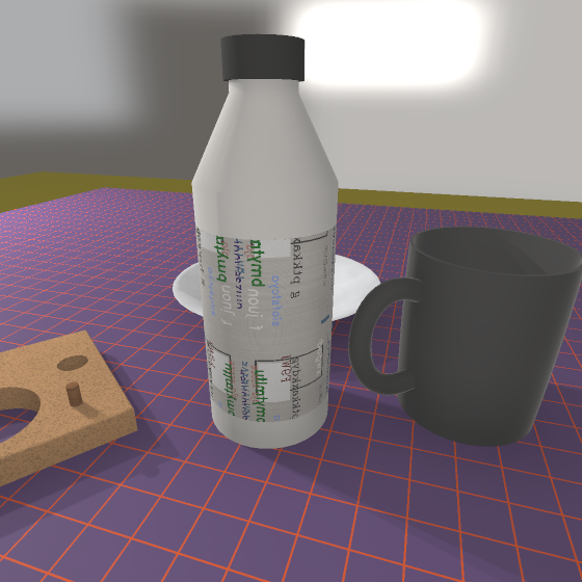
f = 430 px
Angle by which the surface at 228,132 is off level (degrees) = 63
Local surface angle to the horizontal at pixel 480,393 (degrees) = 88
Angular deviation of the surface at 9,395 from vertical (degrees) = 0
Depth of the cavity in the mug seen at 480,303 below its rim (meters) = 0.077
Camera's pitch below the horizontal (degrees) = 23
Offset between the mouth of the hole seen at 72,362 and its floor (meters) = 0.005
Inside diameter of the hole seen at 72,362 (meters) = 0.015
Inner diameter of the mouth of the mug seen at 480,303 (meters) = 0.068
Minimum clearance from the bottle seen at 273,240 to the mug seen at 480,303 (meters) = 0.009
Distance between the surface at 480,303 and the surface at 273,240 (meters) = 0.084
